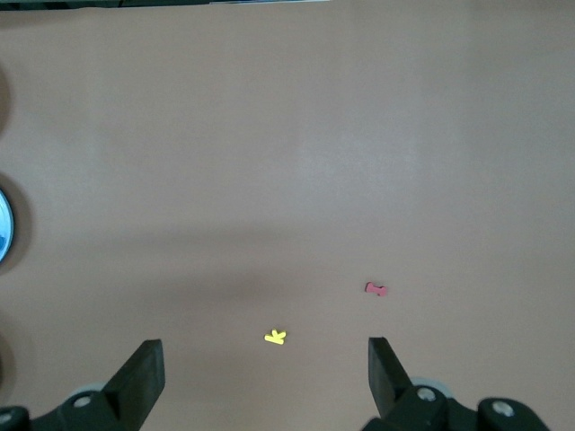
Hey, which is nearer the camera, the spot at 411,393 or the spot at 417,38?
the spot at 411,393
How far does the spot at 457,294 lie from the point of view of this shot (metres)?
~0.585 metres
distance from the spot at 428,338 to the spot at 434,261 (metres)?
~0.133 metres
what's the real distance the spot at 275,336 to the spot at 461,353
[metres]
~0.321 metres
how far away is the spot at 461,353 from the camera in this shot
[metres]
~0.592 metres
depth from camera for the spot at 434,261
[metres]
~0.583 metres
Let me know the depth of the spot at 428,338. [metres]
~0.592 metres
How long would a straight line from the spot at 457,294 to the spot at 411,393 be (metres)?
~0.545 metres
